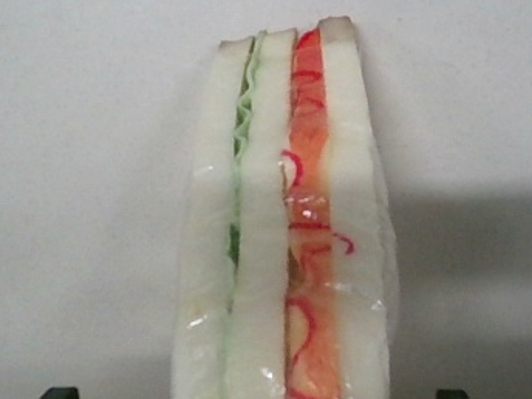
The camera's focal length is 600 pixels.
<question>The sandwich at 280,291: how do the jaws need to move on all three axes to get there? Reply in plain English.</question>
<answer>0.6 cm to the right, 3.8 cm up and 2.5 cm back, relative to the hand.</answer>
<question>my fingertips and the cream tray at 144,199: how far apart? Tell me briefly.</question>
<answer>No cream tray in view, so I can't say.</answer>
